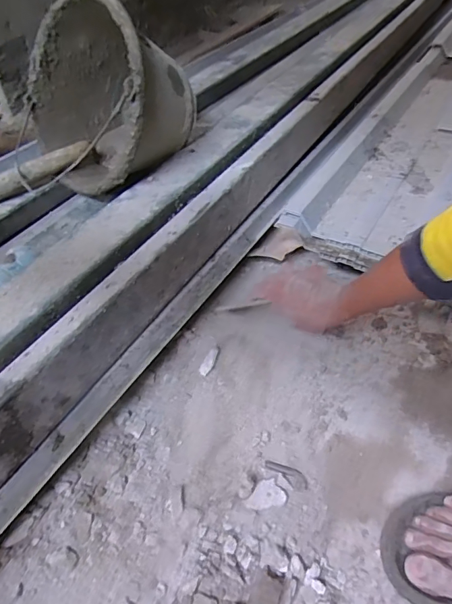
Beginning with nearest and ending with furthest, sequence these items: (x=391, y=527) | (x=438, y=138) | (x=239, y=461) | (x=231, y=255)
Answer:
(x=391, y=527) < (x=239, y=461) < (x=231, y=255) < (x=438, y=138)

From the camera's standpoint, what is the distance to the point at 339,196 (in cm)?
76.8

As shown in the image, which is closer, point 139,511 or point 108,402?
point 139,511

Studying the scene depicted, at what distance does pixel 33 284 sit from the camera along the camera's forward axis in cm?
51.3

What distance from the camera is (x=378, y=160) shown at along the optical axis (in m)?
0.85

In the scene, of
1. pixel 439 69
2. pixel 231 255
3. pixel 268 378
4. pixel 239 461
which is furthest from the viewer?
pixel 439 69

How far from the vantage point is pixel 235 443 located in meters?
0.54

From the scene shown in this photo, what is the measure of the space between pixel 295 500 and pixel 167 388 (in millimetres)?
222

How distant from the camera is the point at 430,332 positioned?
25.24 inches

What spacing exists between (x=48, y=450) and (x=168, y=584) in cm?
18.5

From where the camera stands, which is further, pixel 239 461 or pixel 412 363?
pixel 412 363

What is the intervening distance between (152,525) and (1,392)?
213 millimetres

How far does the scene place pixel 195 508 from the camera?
18.69 inches

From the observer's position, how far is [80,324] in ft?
1.58

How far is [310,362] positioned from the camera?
0.62 meters

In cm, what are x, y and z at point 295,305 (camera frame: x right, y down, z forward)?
(8.7, 0.5, 54.5)

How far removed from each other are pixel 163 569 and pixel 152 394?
0.711ft

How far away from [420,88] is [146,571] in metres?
1.17

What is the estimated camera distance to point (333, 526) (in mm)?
470

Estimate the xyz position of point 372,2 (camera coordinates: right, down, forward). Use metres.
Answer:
(0.494, -1.013, 1.473)

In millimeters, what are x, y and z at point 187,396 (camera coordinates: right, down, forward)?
(-52, 128, 593)

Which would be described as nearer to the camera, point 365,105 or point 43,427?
point 43,427

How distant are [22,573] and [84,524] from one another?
0.229 feet
